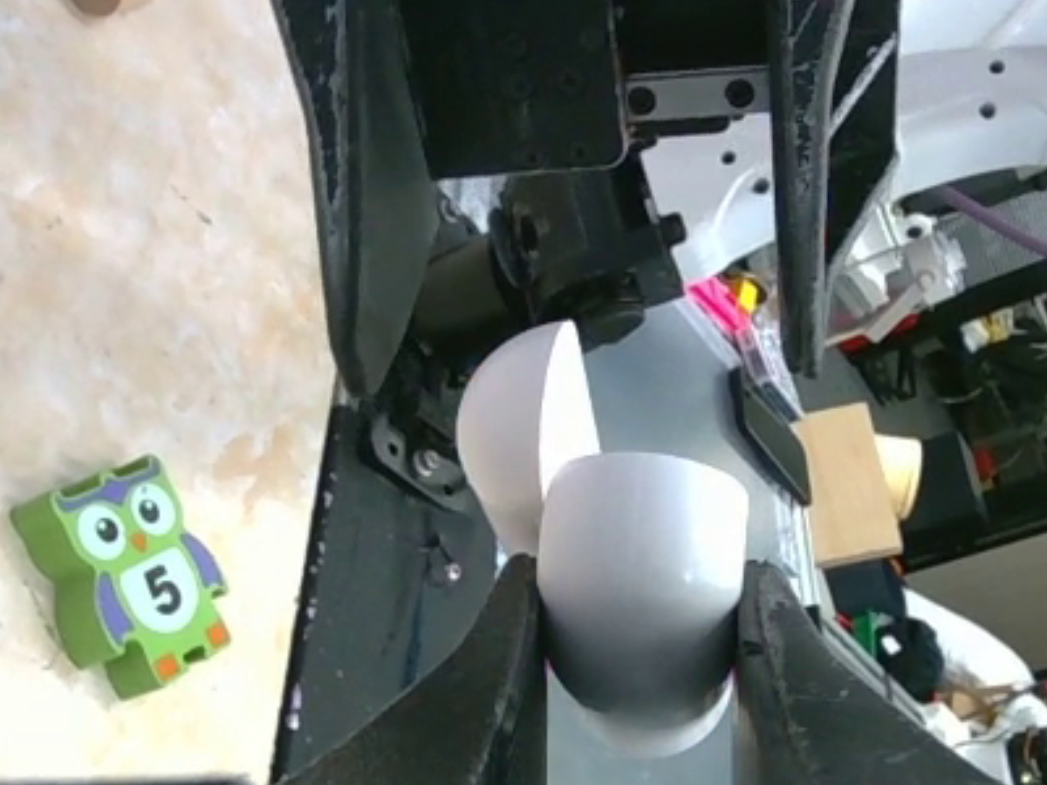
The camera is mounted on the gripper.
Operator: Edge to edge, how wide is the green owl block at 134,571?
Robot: The green owl block at 134,571: about 5.0cm.
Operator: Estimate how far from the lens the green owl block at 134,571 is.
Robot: That's 35.9cm.
